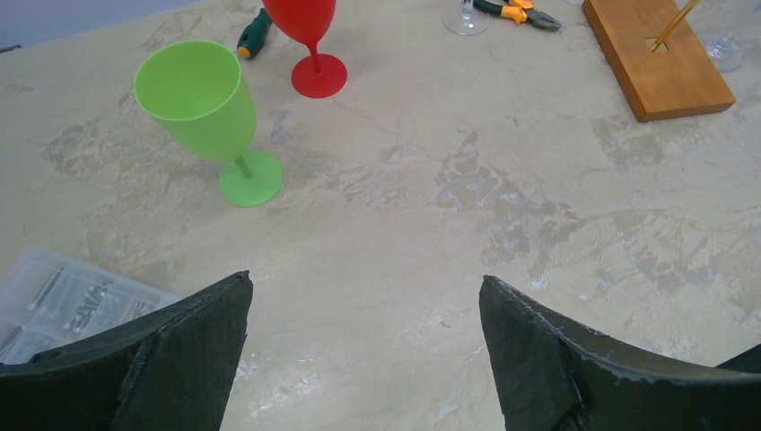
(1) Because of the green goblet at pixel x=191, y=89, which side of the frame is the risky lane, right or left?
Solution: Left.
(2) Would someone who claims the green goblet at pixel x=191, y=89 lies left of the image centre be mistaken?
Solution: No.
